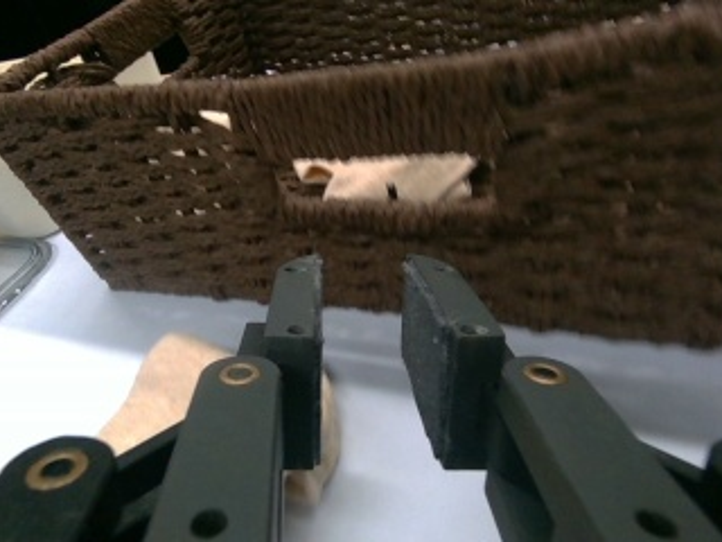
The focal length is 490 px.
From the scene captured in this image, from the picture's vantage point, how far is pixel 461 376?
0.077 meters

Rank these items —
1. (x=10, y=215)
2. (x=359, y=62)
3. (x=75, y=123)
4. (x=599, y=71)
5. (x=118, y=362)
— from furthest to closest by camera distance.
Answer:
(x=359, y=62), (x=10, y=215), (x=118, y=362), (x=75, y=123), (x=599, y=71)

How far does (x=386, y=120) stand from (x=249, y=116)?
47mm

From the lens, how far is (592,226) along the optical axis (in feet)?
0.532

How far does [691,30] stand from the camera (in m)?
0.112

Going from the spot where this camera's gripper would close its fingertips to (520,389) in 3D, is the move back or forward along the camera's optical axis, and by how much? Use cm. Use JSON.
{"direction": "back", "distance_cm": 4.3}

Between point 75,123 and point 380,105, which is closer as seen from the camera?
point 380,105

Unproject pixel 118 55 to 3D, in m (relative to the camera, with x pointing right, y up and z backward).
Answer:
(-0.145, 0.129, -0.280)

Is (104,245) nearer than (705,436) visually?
No

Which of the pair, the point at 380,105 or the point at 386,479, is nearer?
the point at 380,105

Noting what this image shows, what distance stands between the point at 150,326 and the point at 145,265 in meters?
0.033

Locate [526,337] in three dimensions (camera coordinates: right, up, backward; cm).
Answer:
(6.5, -2.6, -19.9)

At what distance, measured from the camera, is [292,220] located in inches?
7.58

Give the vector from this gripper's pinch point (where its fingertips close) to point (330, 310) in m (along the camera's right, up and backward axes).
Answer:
(-0.015, -0.012, -0.119)

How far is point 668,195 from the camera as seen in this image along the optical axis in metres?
0.145

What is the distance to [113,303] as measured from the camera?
0.270 m

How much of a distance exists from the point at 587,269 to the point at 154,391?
6.89 inches

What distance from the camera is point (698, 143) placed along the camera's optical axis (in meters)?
0.131

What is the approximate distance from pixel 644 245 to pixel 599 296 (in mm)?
26

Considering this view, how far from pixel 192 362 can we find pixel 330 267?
7.3cm

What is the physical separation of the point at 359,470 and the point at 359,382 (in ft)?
0.120

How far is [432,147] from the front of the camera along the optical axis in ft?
0.485

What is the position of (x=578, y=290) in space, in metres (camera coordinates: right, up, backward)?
(0.077, -0.007, -0.181)

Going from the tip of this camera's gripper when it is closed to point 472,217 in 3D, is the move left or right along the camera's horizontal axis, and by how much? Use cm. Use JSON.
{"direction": "right", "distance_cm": 3.7}

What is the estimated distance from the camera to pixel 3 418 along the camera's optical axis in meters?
0.221

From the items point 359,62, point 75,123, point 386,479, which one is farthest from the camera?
point 359,62

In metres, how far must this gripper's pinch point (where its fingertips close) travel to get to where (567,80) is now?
0.075
